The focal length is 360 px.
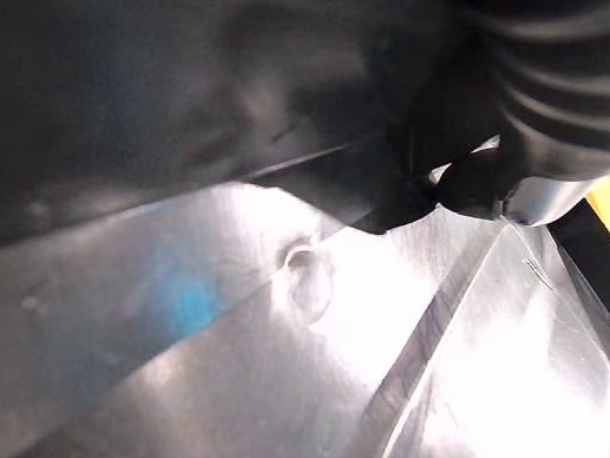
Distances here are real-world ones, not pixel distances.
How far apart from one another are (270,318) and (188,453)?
0.090ft

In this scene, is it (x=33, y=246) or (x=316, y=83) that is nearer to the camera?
(x=33, y=246)

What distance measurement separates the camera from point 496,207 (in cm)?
9.1

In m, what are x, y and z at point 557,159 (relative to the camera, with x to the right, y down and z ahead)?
(0.052, -0.014, 0.069)

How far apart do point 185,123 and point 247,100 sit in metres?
0.013

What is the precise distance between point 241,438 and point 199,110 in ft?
0.194

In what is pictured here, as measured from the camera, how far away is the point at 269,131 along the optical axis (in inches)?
3.20

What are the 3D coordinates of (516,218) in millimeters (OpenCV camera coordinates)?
(52, -2, 84)

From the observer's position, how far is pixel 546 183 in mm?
75

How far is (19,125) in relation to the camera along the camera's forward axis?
43mm

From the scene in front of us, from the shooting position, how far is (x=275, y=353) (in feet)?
0.246

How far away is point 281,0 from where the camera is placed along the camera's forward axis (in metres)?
0.056

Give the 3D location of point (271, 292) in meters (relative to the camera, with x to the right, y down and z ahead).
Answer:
(-0.007, 0.014, 0.080)

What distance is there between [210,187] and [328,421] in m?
0.057

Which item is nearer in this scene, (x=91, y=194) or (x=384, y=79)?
(x=91, y=194)

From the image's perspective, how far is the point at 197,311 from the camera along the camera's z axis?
0.205ft

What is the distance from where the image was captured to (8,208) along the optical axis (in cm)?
4.9

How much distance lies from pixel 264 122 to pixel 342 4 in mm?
28

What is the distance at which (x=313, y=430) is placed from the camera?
7.4 cm

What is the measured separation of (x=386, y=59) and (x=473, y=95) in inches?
1.03

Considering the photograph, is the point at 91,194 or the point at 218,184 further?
the point at 218,184
